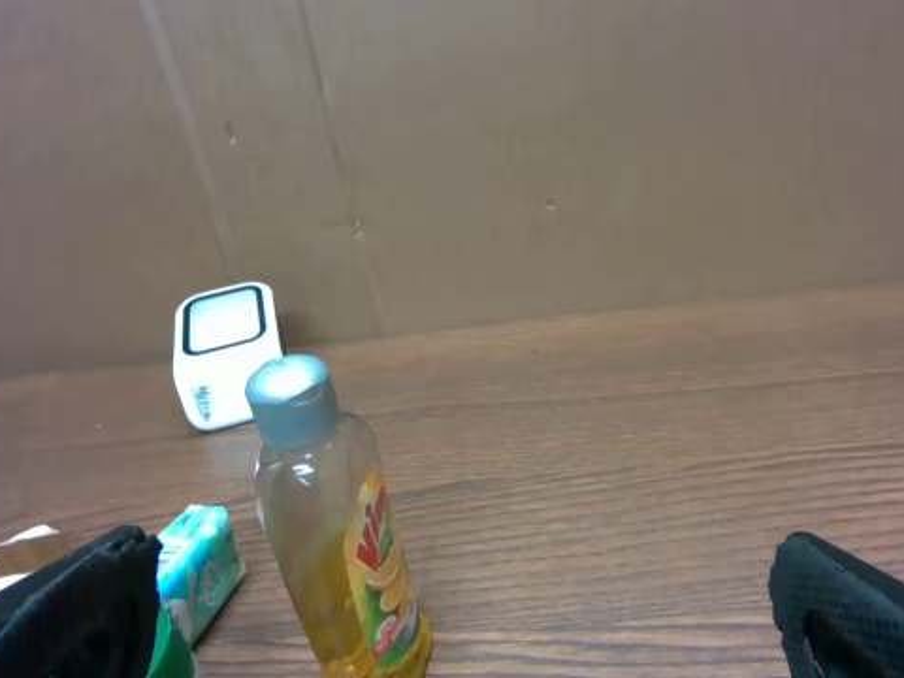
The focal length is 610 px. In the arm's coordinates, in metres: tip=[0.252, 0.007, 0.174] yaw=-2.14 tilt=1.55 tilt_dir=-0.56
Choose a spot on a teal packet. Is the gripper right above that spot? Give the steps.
Teal packet: pixel (198, 573)
Spot straight below the gripper: below the image
Gap right in the image ≈ -0.176 m
Gap up in the image ≈ 0.162 m
Image right, in the arm's axes = (cos(yaw), sin(yaw)) = (cos(-2.14), sin(-2.14)) = (-0.539, -0.842)
Image up, in the arm's axes = (-sin(yaw), cos(yaw)) = (0.842, -0.539)
Move = gap right × image right + gap up × image up = -0.176 × (-0.539, -0.842) + 0.162 × (0.842, -0.539) = (0.231, 0.061) m
Goal = tip + move = (0.252, 0.007) + (0.231, 0.061) = (0.483, 0.068) m
Distance to move = √(0.231² + 0.061²) = 0.239 m
Lined up (within 0.02 m)? 0.239 ≥ 0.02, so no
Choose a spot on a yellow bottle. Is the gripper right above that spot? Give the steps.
Yellow bottle: pixel (324, 511)
Spot straight below the gripper: below the image
Gap right in the image ≈ -0.073 m
Gap up in the image ≈ 0.109 m
Image right, in the arm's axes = (cos(yaw), sin(yaw)) = (cos(-2.14), sin(-2.14)) = (-0.539, -0.842)
Image up, in the arm's axes = (-sin(yaw), cos(yaw)) = (0.842, -0.539)
Move = gap right × image right + gap up × image up = -0.073 × (-0.539, -0.842) + 0.109 × (0.842, -0.539) = (0.131, 0.003) m
Goal = tip + move = (0.252, 0.007) + (0.131, 0.003) = (0.383, 0.010) m
Distance to move = √(0.131² + 0.003²) = 0.131 m
Lined up (within 0.02 m)? 0.131 ≥ 0.02, so no
